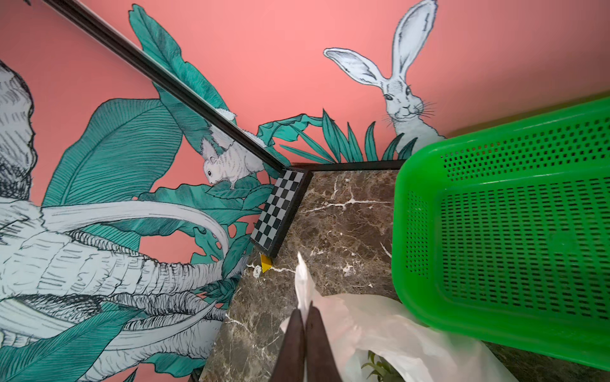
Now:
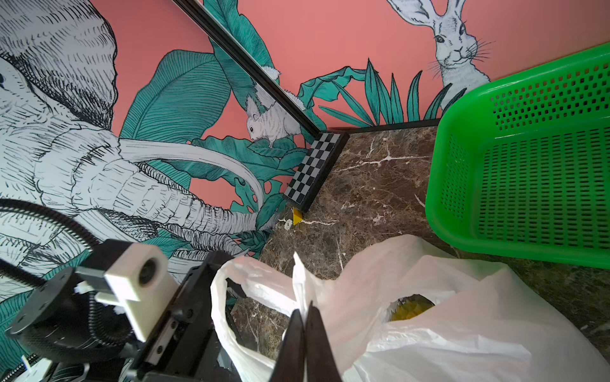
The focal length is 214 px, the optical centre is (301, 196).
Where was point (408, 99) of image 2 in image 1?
[365, 143]
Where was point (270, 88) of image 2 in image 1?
[227, 128]
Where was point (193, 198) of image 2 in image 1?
[145, 259]
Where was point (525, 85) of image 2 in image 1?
[470, 147]
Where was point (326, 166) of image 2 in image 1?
[291, 207]
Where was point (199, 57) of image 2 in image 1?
[142, 104]
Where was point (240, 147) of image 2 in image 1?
[198, 194]
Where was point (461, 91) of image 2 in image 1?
[412, 140]
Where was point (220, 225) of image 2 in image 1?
[180, 283]
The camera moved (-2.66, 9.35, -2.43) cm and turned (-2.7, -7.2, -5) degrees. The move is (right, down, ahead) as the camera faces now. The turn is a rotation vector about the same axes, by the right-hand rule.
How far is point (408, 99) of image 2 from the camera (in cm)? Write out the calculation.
In image 1: (365, 143)
Lens distortion: small, but non-square pixels can throw off triangulation
Depth ≈ 53.2 cm
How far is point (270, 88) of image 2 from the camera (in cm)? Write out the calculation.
In image 1: (227, 128)
Lens distortion: small, but non-square pixels can throw off triangulation
Depth ≈ 75.9 cm
